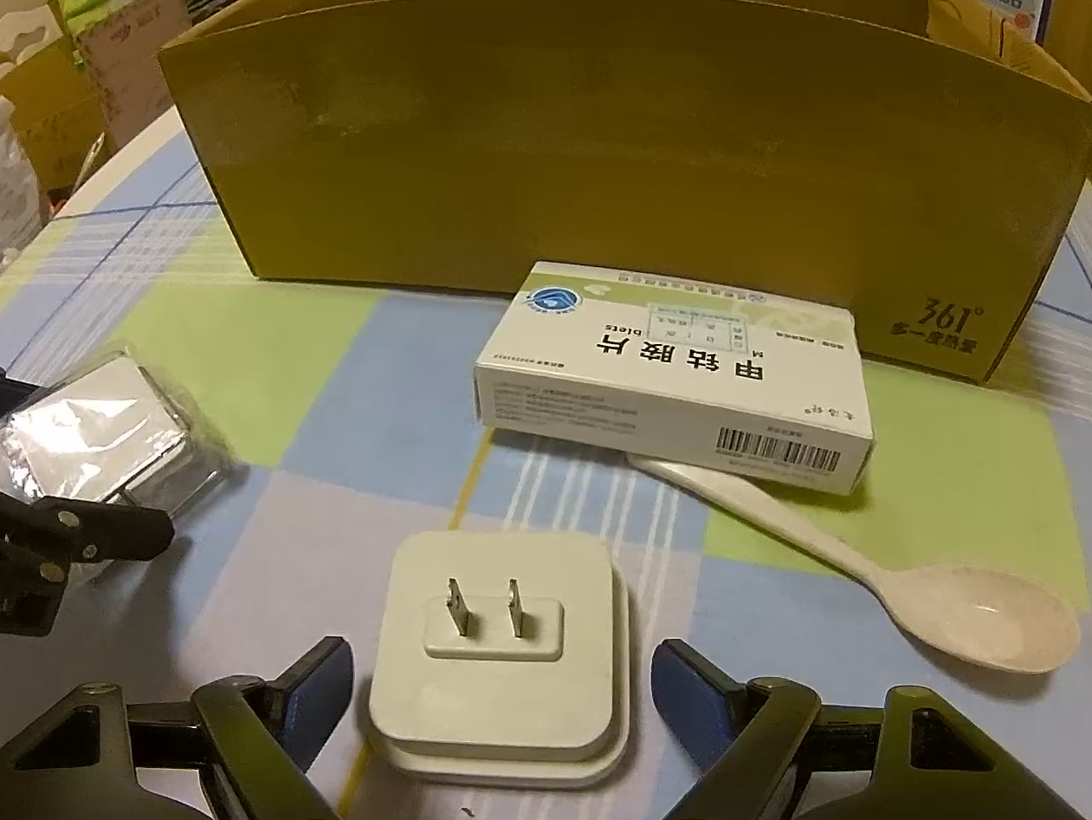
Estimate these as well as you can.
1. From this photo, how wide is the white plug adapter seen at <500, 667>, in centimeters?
It's about 5.5 cm across.
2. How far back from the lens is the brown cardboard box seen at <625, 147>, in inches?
7.3 in from the camera.
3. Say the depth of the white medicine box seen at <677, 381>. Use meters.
It's about 0.184 m away.
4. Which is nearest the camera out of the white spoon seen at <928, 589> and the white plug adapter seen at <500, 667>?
Looks like the white plug adapter.
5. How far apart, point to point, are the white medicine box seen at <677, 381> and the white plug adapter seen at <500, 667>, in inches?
About 4.0 in apart.
